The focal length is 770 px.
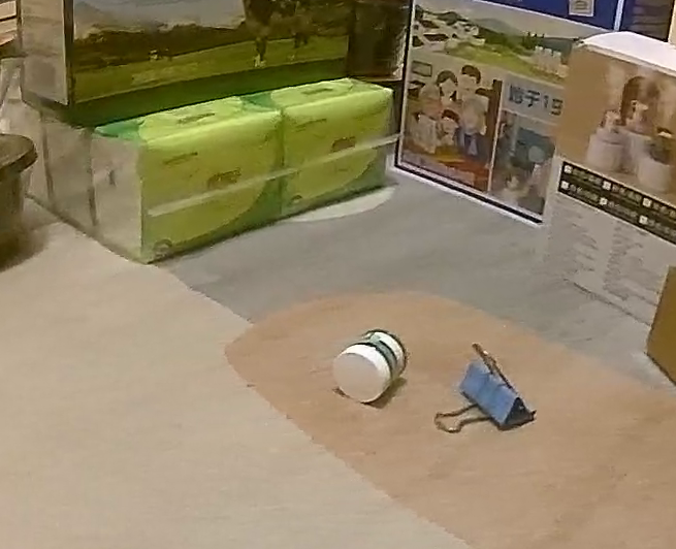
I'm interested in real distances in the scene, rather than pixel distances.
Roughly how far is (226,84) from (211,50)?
0.035 metres

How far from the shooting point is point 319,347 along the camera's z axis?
47.0 centimetres

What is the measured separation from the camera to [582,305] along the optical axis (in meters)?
0.536

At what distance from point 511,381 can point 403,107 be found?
0.379m

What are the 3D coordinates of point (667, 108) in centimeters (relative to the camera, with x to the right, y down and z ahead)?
(21.3, -11.6, 46.9)

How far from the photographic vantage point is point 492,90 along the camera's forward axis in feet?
2.175

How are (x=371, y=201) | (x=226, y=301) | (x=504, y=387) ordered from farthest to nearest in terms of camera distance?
1. (x=371, y=201)
2. (x=226, y=301)
3. (x=504, y=387)

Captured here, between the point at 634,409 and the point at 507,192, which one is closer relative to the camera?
the point at 634,409

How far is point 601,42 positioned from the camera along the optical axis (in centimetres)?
51.2

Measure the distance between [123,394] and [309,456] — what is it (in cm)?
11.7

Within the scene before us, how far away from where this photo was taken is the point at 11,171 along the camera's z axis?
1.753ft

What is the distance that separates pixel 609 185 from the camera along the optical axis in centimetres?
52.0

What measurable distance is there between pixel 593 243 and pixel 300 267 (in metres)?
0.215

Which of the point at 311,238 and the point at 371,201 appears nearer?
the point at 311,238

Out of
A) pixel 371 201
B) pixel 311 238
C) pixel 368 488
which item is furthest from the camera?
pixel 371 201

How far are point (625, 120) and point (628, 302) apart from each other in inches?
5.23

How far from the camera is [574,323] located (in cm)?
51.5

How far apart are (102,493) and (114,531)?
0.028 meters

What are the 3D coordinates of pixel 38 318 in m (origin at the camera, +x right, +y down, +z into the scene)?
(-0.200, 0.024, 0.489)

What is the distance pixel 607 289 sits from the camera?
1.777 feet

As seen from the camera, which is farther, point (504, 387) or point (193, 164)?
point (193, 164)

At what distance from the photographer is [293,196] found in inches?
25.07

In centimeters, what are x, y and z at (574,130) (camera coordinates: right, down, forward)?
(16.7, -10.8, 53.3)
